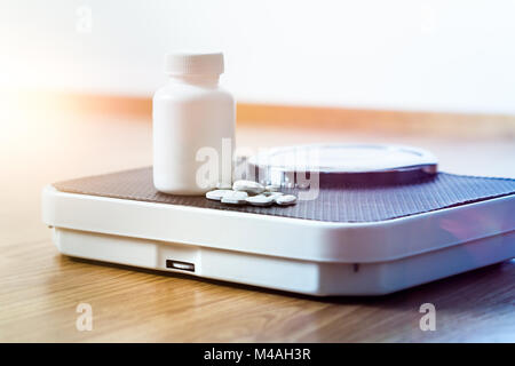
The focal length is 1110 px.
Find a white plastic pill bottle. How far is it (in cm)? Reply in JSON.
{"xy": [192, 126], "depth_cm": 73.1}
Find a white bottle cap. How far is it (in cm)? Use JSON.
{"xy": [193, 64], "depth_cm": 72.4}
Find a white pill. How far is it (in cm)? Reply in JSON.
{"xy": [248, 187], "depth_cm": 73.0}
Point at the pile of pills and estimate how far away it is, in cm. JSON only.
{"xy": [251, 195], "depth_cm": 72.9}
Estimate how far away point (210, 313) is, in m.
0.66
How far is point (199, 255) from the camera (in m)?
0.71
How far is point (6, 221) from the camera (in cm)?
88.5
